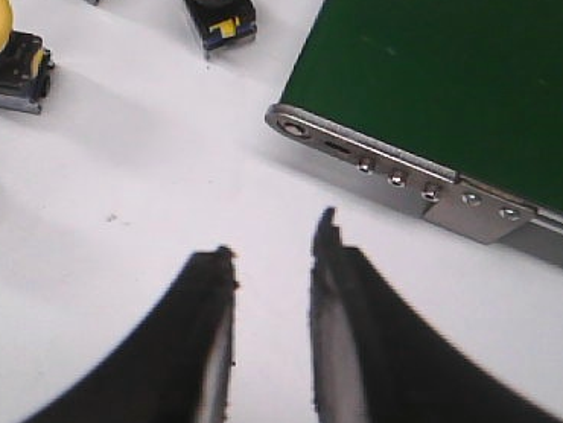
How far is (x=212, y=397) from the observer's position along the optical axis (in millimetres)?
100

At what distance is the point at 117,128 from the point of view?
372 millimetres

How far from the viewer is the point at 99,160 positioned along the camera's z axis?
1.207ft

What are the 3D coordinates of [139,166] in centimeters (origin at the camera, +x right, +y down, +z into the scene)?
(-7.0, -2.2, 36.8)

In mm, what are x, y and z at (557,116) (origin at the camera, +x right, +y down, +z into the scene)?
(113, -39, 306)

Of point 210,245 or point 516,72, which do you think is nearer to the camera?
point 516,72

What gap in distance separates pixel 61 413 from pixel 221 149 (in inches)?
11.90

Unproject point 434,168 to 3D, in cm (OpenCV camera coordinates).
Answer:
(6.1, -1.7, 29.8)

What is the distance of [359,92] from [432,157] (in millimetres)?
40

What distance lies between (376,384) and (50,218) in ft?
0.999

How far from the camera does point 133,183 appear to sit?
1.200 ft

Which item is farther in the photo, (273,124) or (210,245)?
(210,245)

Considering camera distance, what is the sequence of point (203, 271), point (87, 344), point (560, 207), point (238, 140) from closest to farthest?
point (203, 271) < point (560, 207) < point (87, 344) < point (238, 140)

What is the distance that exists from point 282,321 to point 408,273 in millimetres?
64

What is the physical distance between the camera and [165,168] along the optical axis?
1.207 ft

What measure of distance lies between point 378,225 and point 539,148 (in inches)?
3.59

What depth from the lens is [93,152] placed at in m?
0.369

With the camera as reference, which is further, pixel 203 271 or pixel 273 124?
pixel 273 124

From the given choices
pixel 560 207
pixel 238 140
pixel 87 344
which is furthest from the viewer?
pixel 238 140

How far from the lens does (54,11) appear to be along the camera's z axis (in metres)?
0.384

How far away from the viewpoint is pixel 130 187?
365 mm

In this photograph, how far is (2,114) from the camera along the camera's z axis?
0.371 m

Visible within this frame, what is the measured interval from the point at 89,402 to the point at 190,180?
0.295m
